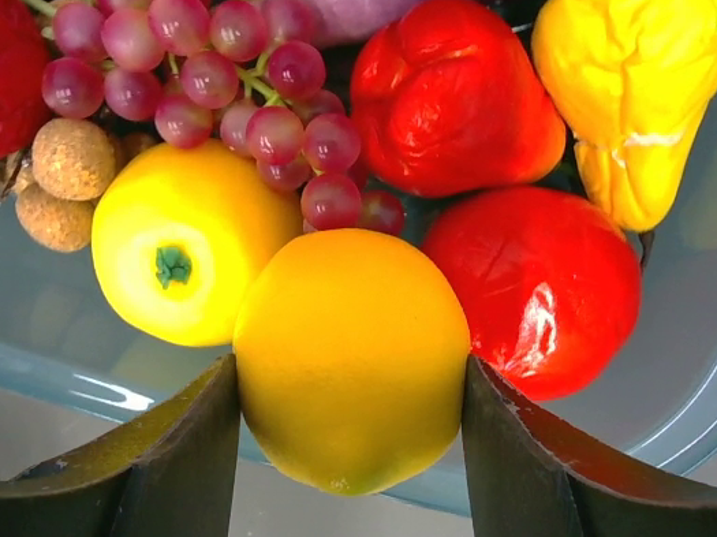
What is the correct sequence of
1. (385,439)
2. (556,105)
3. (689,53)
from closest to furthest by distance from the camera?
(385,439) → (689,53) → (556,105)

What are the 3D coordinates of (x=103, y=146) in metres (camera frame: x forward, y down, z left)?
(0.188, -0.042, 0.088)

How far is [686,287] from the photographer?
0.564 ft

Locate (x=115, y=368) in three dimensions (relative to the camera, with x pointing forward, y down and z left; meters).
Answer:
(0.195, 0.036, 0.089)

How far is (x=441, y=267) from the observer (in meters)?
0.174

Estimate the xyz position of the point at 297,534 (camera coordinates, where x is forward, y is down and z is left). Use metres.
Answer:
(0.275, 0.141, 0.032)

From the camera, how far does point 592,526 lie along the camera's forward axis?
0.065 m

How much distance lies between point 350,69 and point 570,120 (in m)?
0.079

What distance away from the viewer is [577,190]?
0.197m

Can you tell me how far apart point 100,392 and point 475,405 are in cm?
13.6

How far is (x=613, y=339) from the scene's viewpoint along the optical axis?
0.169 metres

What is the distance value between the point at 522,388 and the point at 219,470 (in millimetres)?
100

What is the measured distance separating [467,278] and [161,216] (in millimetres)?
100

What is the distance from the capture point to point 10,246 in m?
0.246

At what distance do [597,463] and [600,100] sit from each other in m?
0.128

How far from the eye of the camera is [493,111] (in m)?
0.166

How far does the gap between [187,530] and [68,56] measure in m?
0.158

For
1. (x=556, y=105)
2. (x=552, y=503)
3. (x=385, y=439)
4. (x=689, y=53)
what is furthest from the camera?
(x=556, y=105)

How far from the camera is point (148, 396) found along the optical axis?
0.613ft

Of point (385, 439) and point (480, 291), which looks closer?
point (385, 439)

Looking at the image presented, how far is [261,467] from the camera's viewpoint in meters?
0.272

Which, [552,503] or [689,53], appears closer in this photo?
[552,503]
